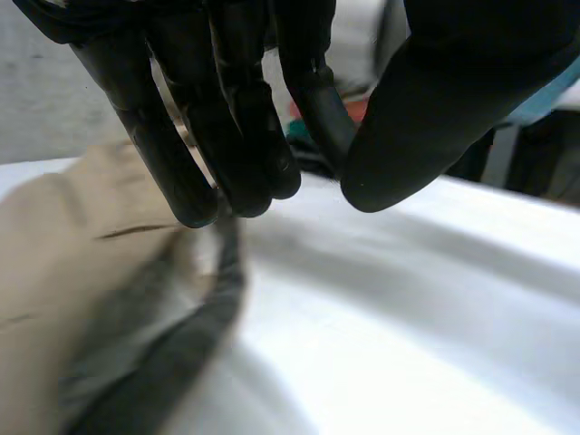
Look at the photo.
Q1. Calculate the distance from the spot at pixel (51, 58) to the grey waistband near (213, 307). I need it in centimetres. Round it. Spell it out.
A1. fifty-eight centimetres

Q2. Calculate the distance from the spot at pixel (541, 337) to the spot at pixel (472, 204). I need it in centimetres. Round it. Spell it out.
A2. twenty-eight centimetres

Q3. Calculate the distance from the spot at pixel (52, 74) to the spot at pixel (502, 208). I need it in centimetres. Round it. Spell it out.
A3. seventy-three centimetres

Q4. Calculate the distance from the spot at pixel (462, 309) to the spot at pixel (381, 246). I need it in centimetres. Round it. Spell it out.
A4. eleven centimetres

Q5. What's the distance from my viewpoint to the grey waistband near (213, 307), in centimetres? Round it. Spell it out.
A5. twenty-five centimetres

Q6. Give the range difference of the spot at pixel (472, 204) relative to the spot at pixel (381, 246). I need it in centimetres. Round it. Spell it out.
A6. thirteen centimetres

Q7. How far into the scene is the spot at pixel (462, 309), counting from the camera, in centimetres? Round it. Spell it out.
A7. twenty-seven centimetres

